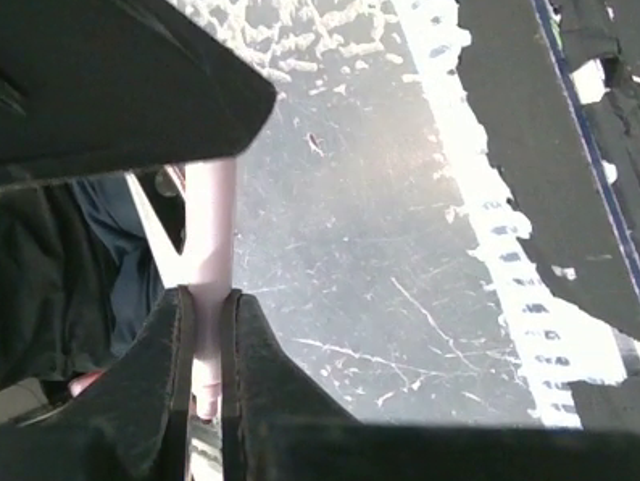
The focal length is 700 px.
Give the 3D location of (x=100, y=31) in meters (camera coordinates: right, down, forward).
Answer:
(-0.030, -0.029, 0.092)

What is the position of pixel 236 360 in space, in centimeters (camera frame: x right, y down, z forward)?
(-1.2, 1.7, 9.9)

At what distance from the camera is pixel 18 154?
0.305ft

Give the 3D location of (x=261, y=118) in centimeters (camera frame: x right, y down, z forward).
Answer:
(-0.9, -1.8, 10.2)

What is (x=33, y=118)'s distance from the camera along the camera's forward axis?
92 mm

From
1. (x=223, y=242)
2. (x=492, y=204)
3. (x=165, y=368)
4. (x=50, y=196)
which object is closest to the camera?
(x=165, y=368)

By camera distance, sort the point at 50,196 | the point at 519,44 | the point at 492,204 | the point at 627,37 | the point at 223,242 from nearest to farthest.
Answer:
the point at 223,242 < the point at 627,37 < the point at 519,44 < the point at 492,204 < the point at 50,196

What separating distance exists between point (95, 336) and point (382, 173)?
2.587 ft

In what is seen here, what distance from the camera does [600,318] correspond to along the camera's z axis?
0.882 ft

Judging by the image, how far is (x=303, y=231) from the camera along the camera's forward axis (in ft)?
1.397

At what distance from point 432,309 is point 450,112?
0.332ft

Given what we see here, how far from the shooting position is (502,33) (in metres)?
0.259

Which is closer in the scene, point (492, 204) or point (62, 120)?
point (62, 120)

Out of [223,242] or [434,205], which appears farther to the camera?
[434,205]

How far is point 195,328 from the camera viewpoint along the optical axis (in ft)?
0.364

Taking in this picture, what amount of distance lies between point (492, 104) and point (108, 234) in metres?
0.817

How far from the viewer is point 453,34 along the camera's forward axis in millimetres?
276

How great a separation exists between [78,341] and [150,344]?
3.231ft

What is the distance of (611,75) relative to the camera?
0.766 feet

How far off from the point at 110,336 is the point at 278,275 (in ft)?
2.070

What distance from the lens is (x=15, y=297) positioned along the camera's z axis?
0.989 m

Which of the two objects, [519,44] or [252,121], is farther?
[519,44]

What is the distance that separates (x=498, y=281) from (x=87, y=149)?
236 millimetres
